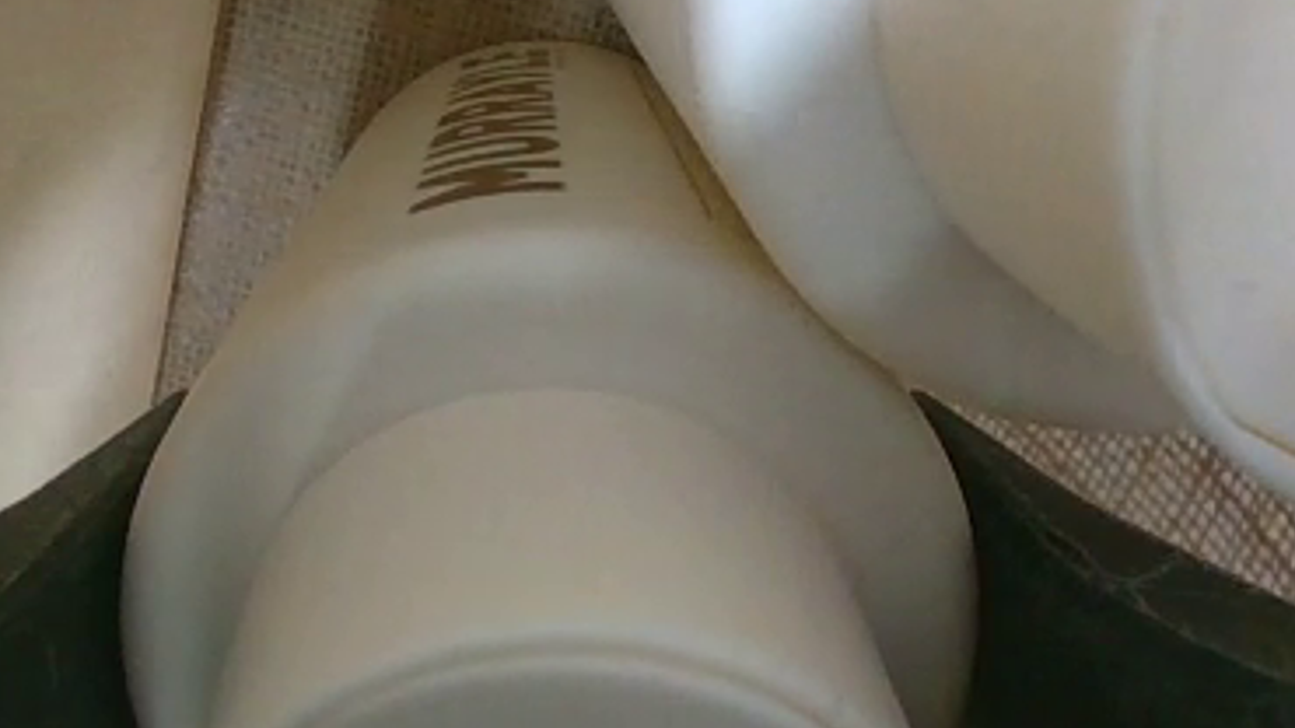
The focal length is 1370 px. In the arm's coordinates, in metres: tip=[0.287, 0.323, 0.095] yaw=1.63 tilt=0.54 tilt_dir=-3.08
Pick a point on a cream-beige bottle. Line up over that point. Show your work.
Cream-beige bottle: pixel (540, 631)
Going straight down, the gripper lands at: (557, 438)
Gap right in the picture ≈ -0.001 m
Gap up in the picture ≈ 0.024 m (as if seen from straight overhead; perspective puts the point's pixel below the landing spot)
Picture right, in the arm's axes = (cos(yaw), sin(yaw)) = (cos(1.63), sin(1.63)) = (-0.059, 0.998)
Picture up, in the arm's axes = (-sin(yaw), cos(yaw)) = (-0.998, -0.059)
Move = gap right × picture right + gap up × picture up = -0.001 × (-0.059, 0.998) + 0.024 × (-0.998, -0.059) = (-0.024, -0.002) m
Target = tip + move = (0.287, 0.323) + (-0.024, -0.002) = (0.263, 0.321) m
Distance to move = √((-0.024)² + (-0.002)²) = 0.024 m
Lined up before the move (within 0.02 m)? 0.024 ≥ 0.02, so no
